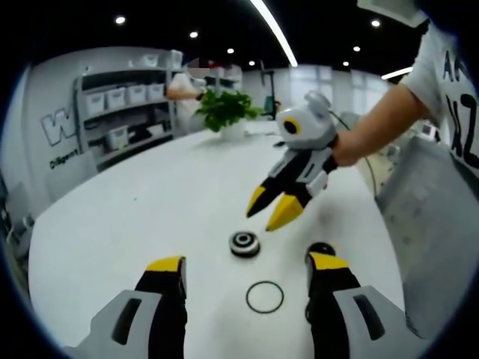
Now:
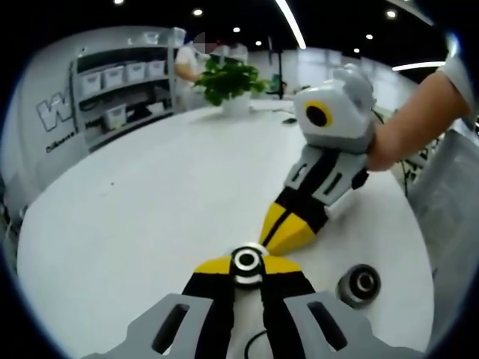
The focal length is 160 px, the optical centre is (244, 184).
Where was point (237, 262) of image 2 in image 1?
[238, 240]
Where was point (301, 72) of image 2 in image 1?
[294, 89]
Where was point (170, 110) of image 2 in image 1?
[169, 132]
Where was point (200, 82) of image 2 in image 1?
[200, 110]
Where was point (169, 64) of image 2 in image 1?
[168, 87]
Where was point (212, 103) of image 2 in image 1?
[211, 129]
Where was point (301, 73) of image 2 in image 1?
[294, 90]
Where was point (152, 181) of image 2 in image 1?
[171, 196]
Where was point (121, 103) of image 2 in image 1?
[123, 124]
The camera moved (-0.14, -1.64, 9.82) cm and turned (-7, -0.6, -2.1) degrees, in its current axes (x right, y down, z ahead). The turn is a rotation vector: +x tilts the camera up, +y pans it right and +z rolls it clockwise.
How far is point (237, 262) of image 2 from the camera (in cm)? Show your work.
Match in image 1: (238, 240)
Lens distortion: too large to triangulate
Depth ~ 11.8 cm
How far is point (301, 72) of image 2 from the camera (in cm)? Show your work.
Match in image 1: (294, 89)
Lens distortion: too large to triangulate
Depth ~ 371.2 cm
